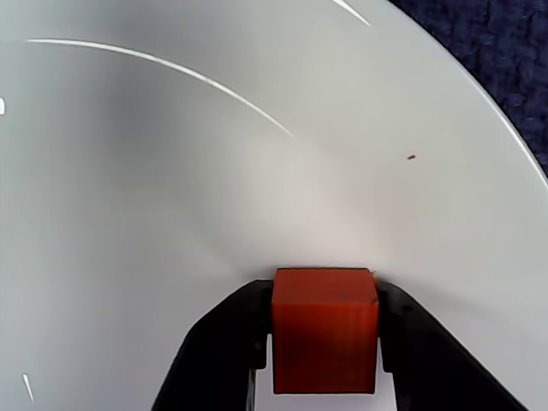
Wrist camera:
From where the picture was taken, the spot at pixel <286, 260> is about 4.2 inches away.
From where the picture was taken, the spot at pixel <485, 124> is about 3.8 inches away.
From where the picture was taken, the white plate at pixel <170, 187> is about 4.2 inches away.
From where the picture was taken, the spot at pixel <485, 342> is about 4.1 inches away.
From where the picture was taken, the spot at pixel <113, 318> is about 4.5 inches away.
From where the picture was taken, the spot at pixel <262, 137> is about 4.0 inches away.
